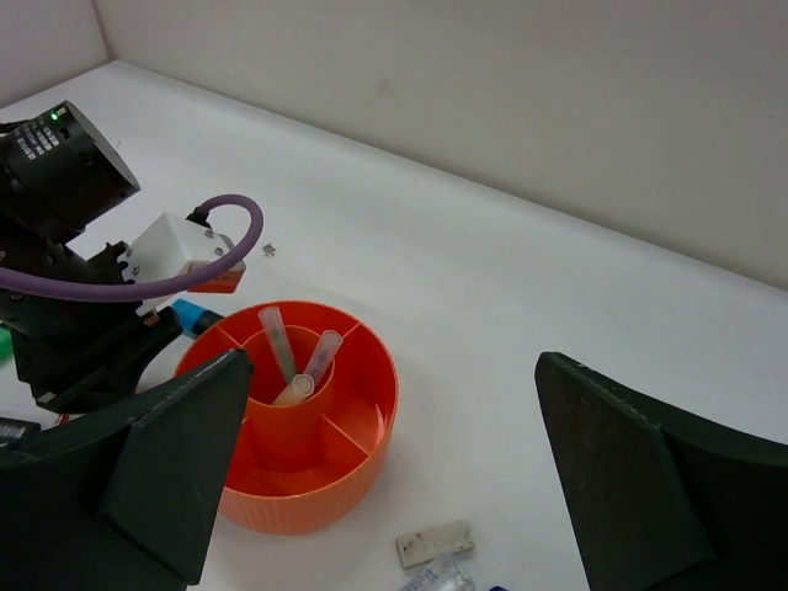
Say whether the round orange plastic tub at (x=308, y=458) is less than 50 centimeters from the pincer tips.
Yes.
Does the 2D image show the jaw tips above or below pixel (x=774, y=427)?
Above.
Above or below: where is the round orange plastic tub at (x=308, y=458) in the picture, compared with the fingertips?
Below.
